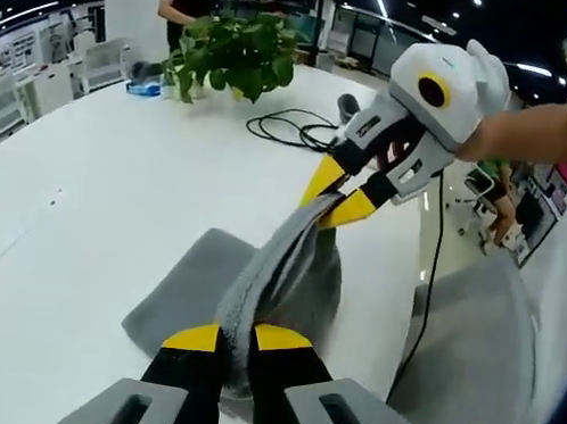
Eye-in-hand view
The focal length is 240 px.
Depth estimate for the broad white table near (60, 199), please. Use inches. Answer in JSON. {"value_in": 11.5}
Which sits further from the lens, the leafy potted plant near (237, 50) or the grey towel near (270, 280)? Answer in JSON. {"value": "leafy potted plant"}
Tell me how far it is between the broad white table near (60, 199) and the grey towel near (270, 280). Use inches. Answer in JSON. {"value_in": 16.6}
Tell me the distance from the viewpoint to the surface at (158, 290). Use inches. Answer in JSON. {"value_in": 8.9}
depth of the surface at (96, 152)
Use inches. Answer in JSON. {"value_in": 15.8}
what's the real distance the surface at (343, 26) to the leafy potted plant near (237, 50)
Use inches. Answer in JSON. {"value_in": 269.2}
